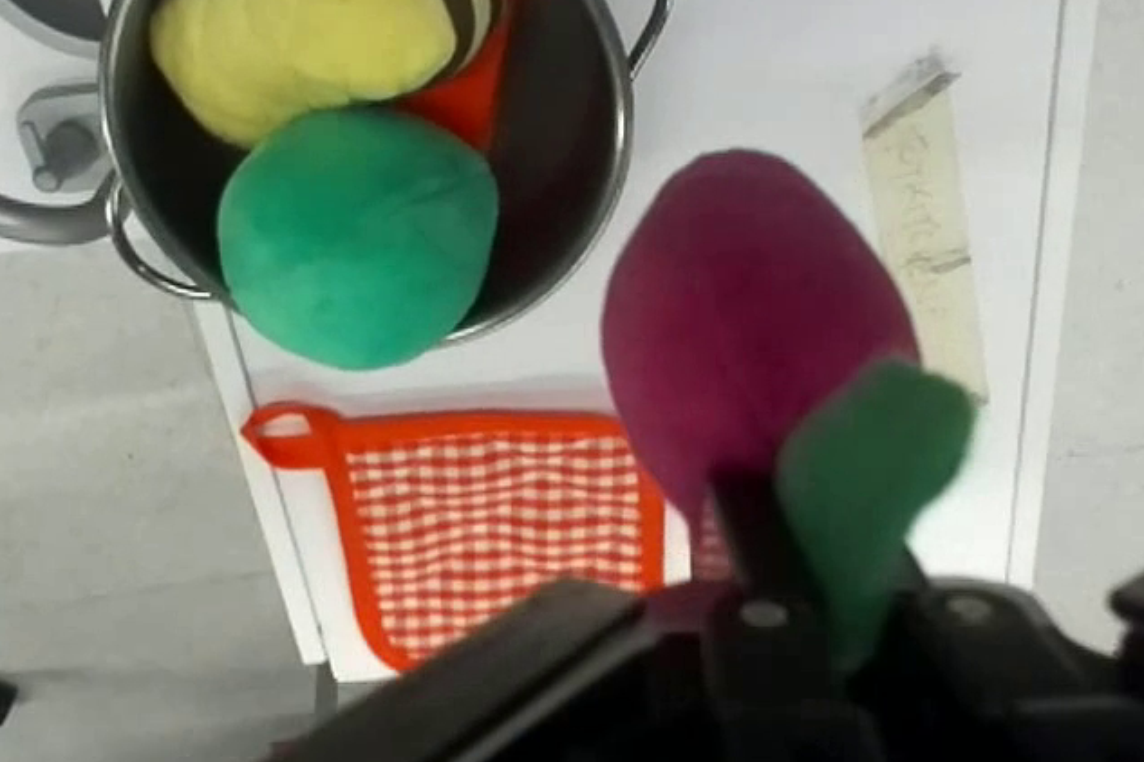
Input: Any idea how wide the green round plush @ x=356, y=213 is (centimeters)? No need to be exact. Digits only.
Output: 6
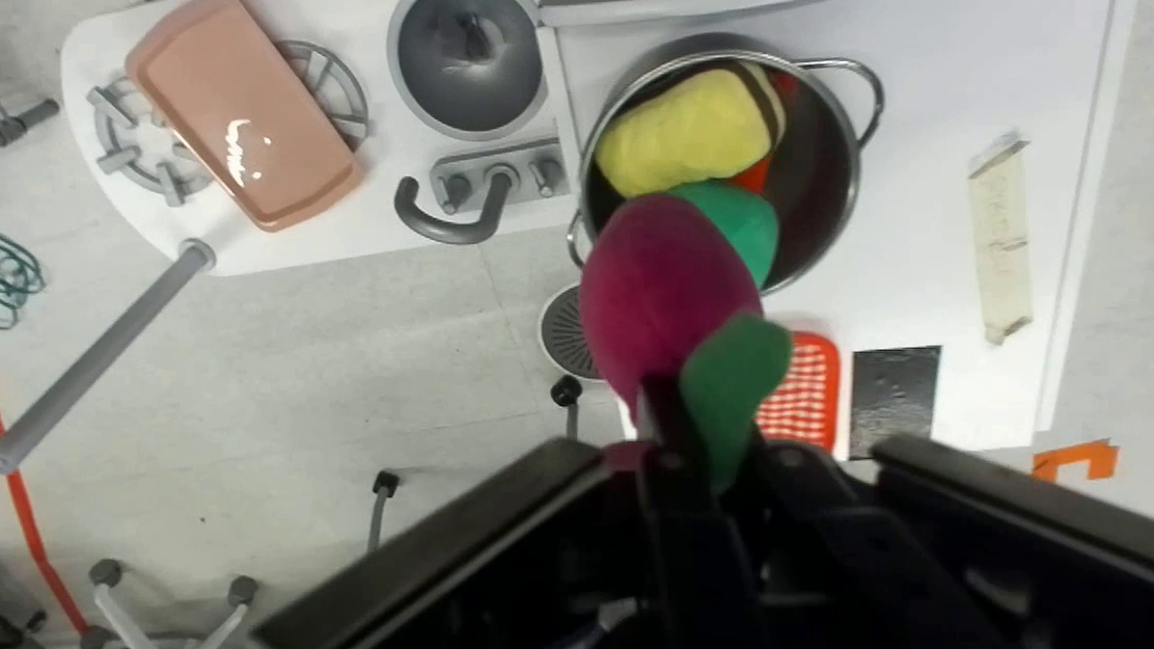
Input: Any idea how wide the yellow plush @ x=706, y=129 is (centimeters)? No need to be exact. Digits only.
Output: 4
